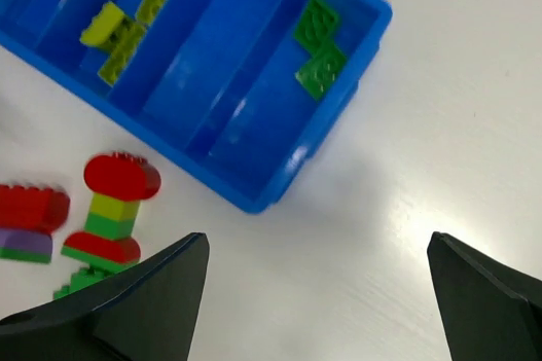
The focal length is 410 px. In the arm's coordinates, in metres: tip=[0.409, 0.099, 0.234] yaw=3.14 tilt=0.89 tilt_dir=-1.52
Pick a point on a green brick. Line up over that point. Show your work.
Green brick: pixel (110, 229)
Where the gripper would land: (337, 214)
Offset right in the picture ≈ -0.213 m
Offset up in the picture ≈ -0.012 m
Picture right, in the arm's axes = (cos(yaw), sin(yaw)) = (cos(3.14), sin(3.14)) = (-1.000, 0.002)
Picture up, in the arm's axes = (-sin(yaw), cos(yaw)) = (-0.002, -1.000)
Move = offset right · picture right + offset up · picture up = -0.213 · (-1.000, 0.002) + (-0.012) · (-0.002, -1.000) = (0.213, 0.012) m
New position = tip + move = (0.409, 0.099) + (0.213, 0.012) = (0.622, 0.111) m
Distance to move = √(0.213² + 0.012²) = 0.213 m
Already lined up (within 0.02 m)? 0.213 ≥ 0.02, so no
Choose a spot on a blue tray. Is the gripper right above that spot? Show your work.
Blue tray: pixel (213, 65)
Where the gripper would land: (337, 214)
Offset right in the picture ≈ -0.121 m
Offset up in the picture ≈ 0.149 m
Picture right, in the arm's axes = (cos(yaw), sin(yaw)) = (cos(3.14), sin(3.14)) = (-1.000, 0.002)
Picture up, in the arm's axes = (-sin(yaw), cos(yaw)) = (-0.002, -1.000)
Move = offset right · picture right + offset up · picture up = -0.121 · (-1.000, 0.002) + 0.149 · (-0.002, -1.000) = (0.121, -0.149) m
New position = tip + move = (0.409, 0.099) + (0.121, -0.149) = (0.530, -0.050) m
Distance to move = √(0.121² + (-0.149)²) = 0.192 m
Lined up (within 0.02 m)? 0.192 ≥ 0.02, so no
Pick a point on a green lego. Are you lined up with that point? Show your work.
Green lego: pixel (321, 71)
Where the gripper would land: (337, 214)
Offset right in the picture ≈ -0.012 m
Offset up in the picture ≈ 0.132 m
Picture right, in the arm's axes = (cos(yaw), sin(yaw)) = (cos(3.14), sin(3.14)) = (-1.000, 0.002)
Picture up, in the arm's axes = (-sin(yaw), cos(yaw)) = (-0.002, -1.000)
Move = offset right · picture right + offset up · picture up = -0.012 · (-1.000, 0.002) + 0.132 · (-0.002, -1.000) = (0.012, -0.132) m
New position = tip + move = (0.409, 0.099) + (0.012, -0.132) = (0.421, -0.033) m
Distance to move = √(0.012² + (-0.132)²) = 0.133 m
Lined up (within 0.02 m)? 0.133 ≥ 0.02, so no
